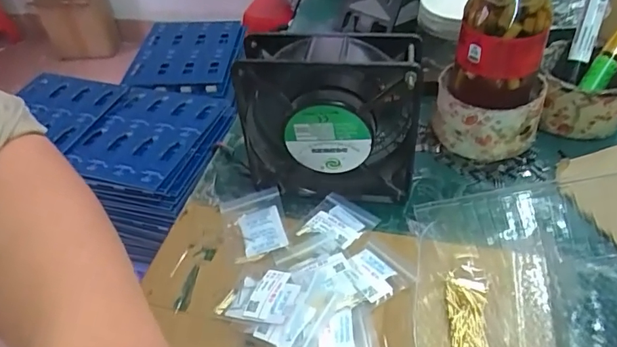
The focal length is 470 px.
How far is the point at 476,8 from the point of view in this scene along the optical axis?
1.105 feet

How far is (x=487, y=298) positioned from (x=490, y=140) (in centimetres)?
13.3

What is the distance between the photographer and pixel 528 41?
0.326 metres

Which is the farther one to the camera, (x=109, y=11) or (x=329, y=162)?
(x=109, y=11)

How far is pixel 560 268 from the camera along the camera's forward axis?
0.306 meters

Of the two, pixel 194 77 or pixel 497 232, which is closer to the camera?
pixel 497 232

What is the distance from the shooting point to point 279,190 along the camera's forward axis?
370mm

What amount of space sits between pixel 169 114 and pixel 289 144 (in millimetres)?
372

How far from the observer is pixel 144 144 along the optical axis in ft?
2.033

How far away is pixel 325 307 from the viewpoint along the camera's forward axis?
0.920 feet

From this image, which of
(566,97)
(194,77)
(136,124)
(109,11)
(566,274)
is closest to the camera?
(566,274)

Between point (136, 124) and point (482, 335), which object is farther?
point (136, 124)

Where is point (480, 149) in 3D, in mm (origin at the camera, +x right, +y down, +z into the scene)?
(136, -19, 374)

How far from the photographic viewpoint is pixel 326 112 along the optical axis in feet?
1.015

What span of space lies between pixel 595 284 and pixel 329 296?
168mm

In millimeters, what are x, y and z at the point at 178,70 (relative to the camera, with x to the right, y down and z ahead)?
(-206, -163, 749)

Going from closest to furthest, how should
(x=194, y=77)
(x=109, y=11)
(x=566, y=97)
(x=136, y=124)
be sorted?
1. (x=566, y=97)
2. (x=136, y=124)
3. (x=194, y=77)
4. (x=109, y=11)

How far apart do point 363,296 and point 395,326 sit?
0.084 ft

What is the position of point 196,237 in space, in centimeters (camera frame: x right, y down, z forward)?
(-8.2, 4.7, 34.5)

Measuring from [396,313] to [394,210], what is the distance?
0.092 m

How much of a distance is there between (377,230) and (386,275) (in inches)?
1.65

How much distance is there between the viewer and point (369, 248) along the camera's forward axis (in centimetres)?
32.3

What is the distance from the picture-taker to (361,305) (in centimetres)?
28.6
